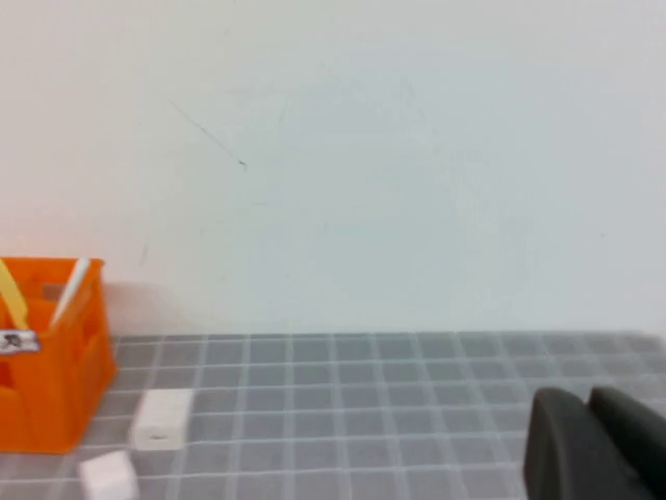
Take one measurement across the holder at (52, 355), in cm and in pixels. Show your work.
Physical size ≈ 19.1 cm
Edges: (57, 258), (57, 453)
Size in the image = 453 − 258 = 195 px
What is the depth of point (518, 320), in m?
0.728
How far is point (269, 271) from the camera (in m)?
0.683
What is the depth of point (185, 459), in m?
0.544
